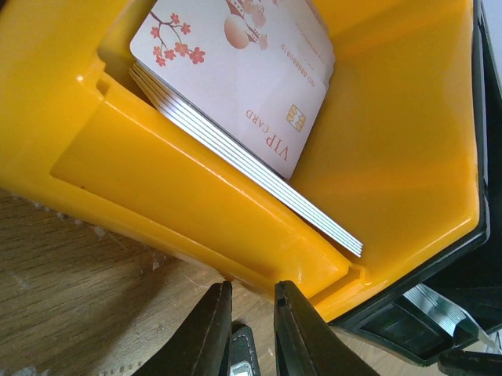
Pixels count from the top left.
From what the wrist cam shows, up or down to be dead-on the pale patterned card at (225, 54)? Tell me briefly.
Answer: Needs to go up.
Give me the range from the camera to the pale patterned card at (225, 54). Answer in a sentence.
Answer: I'd estimate 115 mm.
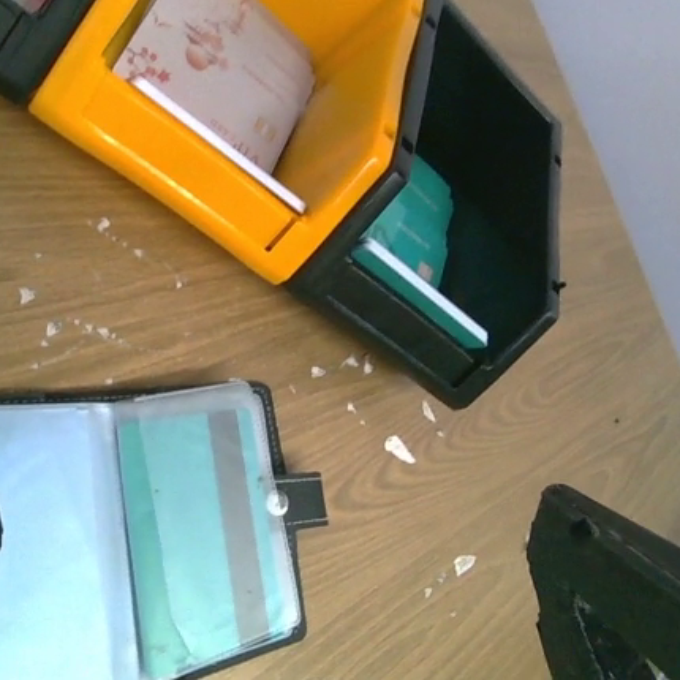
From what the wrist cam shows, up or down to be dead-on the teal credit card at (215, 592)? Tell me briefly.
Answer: Needs to go down.
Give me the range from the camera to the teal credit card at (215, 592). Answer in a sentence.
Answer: I'd estimate 224 mm.
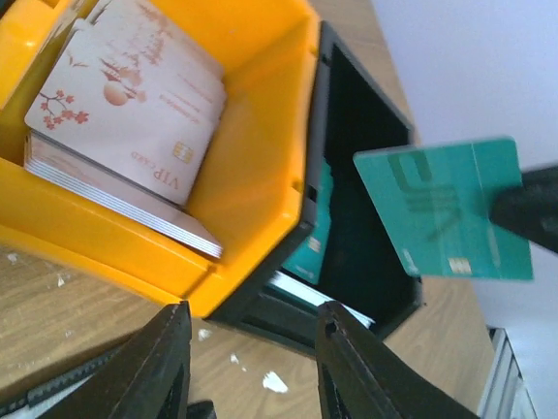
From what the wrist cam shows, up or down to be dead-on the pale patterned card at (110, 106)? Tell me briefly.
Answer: Needs to go up.
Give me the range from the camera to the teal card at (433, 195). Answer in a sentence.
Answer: I'd estimate 152 mm.
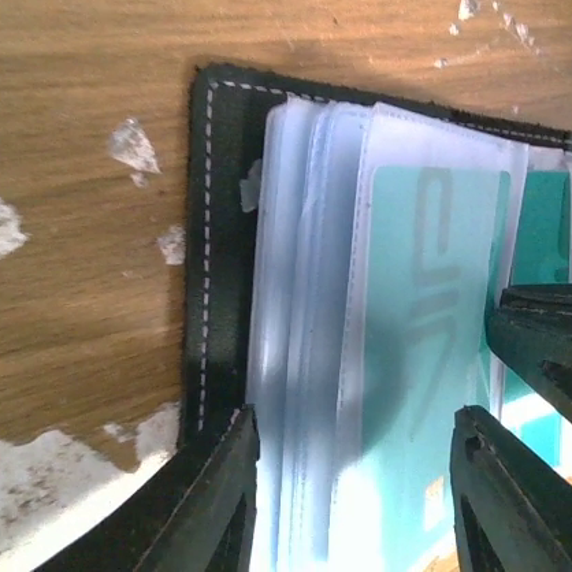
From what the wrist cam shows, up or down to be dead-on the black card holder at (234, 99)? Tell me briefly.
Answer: Needs to go up.
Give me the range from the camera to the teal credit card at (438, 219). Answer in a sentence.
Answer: I'd estimate 109 mm.
